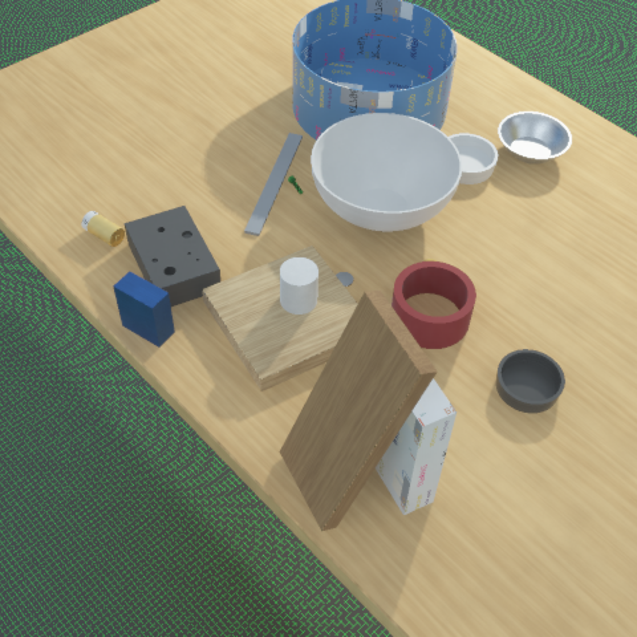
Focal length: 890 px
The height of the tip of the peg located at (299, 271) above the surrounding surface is 5.0 cm.
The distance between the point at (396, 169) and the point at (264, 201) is 18.3 cm.
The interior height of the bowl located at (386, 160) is 7.9 cm.
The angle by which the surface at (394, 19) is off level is 90°.
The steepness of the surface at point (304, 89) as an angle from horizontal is 90°.
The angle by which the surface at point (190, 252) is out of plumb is 89°.
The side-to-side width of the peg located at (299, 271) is 4.3 cm.
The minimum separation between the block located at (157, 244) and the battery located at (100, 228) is 0.8 cm.
